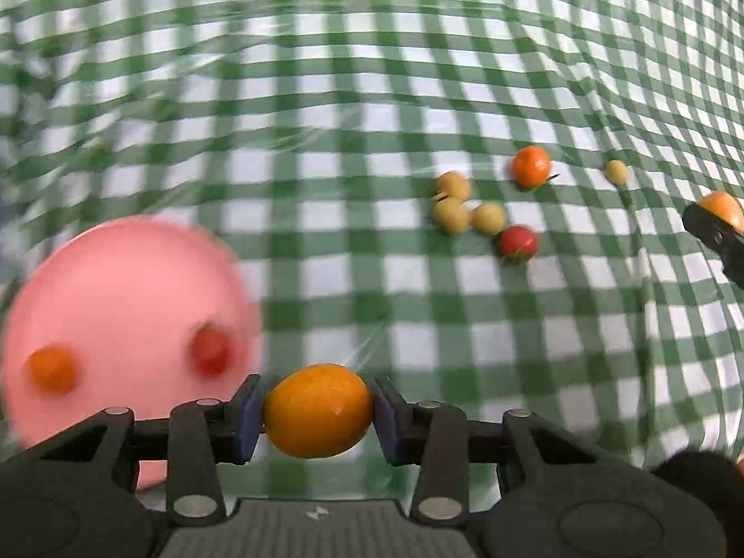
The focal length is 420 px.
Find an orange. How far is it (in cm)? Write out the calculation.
Location: (317, 414)
Endpoints: (269, 437), (367, 388)
Apparent size = sqrt((367 - 269)^2 + (437 - 388)^2) = 110 px
Real size: about 3.4 cm
Distance from the camera = focal length * real size / apparent size = 420 * 3.4 / 110 = 13.0 cm
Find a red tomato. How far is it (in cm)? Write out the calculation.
Location: (211, 343)
Endpoints: (210, 324), (210, 375)
Apparent size = 375 - 324 = 51 px
Real size: about 3.3 cm
Distance from the camera = focal length * real size / apparent size = 420 * 3.3 / 51 = 27.2 cm
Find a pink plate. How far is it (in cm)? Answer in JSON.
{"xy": [127, 292], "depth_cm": 28.9}
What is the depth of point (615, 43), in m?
0.427
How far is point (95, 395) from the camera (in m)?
0.253
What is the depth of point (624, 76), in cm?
42.6
